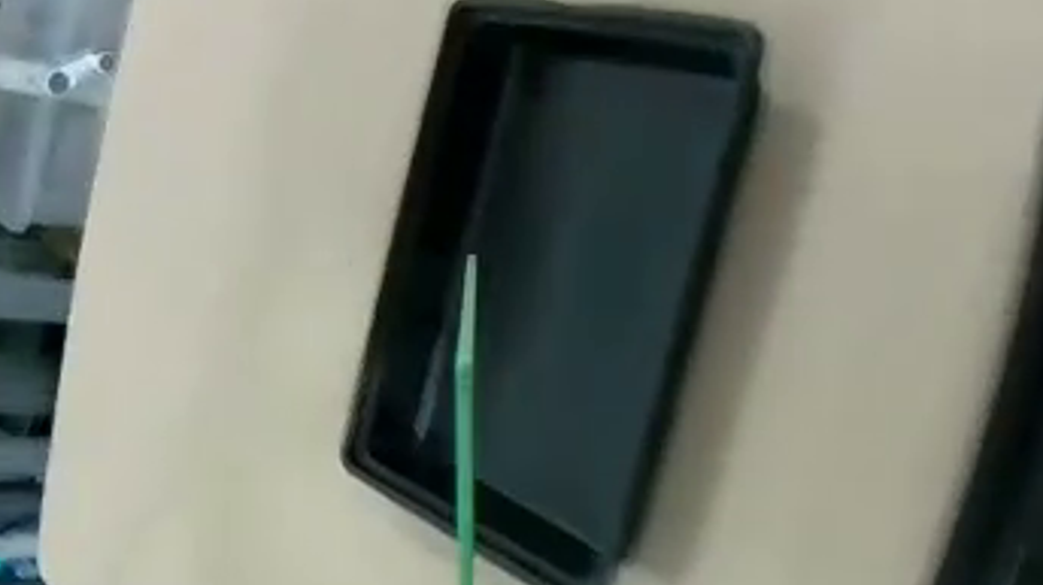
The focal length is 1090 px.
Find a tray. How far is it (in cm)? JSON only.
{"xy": [586, 131], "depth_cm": 37.6}
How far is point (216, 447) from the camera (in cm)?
55.2
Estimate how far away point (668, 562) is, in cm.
35.2
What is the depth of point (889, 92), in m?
0.294
